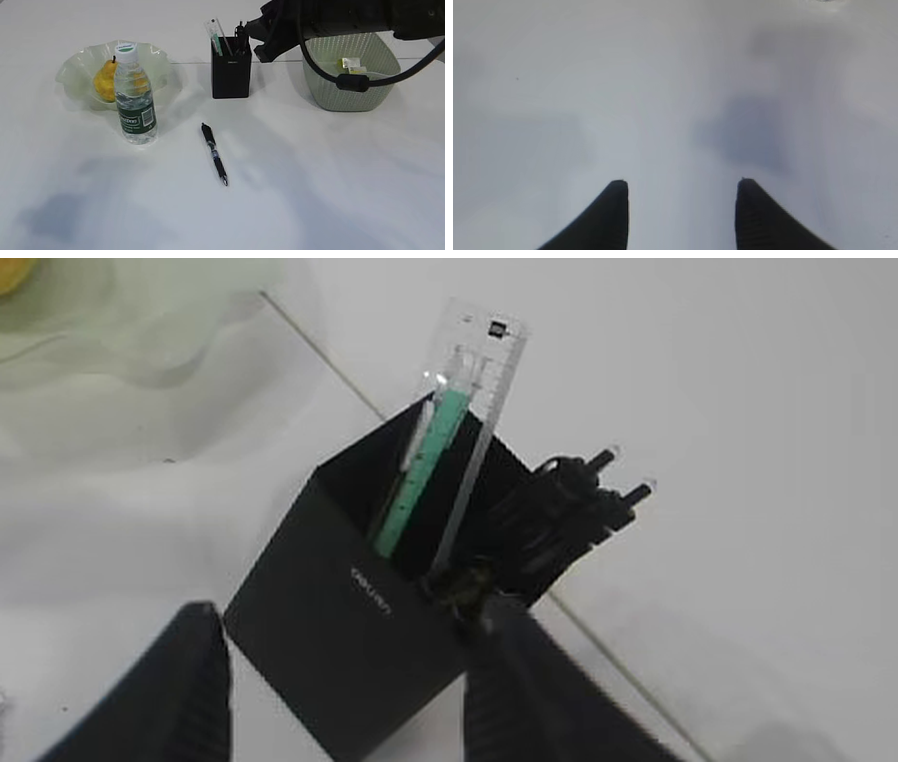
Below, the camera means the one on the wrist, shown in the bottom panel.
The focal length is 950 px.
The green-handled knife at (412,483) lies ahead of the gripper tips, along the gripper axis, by 0.196 m.
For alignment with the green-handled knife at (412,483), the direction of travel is right.
